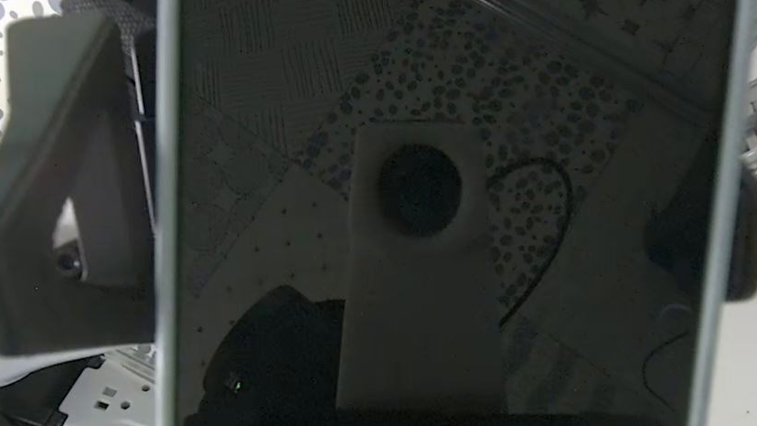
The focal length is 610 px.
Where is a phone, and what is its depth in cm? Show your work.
Position in the image: (452, 42)
Endpoints: (159, 339), (708, 352)
Span in the image = sqrt((708 - 159)^2 + (352 - 339)^2) = 549 px
Actual span ≈ 7.6 cm
Depth = focal length * actual span / span in the image = 610 * 7.6 / 549 = 8.4 cm
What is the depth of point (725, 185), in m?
0.082
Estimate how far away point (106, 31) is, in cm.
11.0
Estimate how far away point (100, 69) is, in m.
0.106
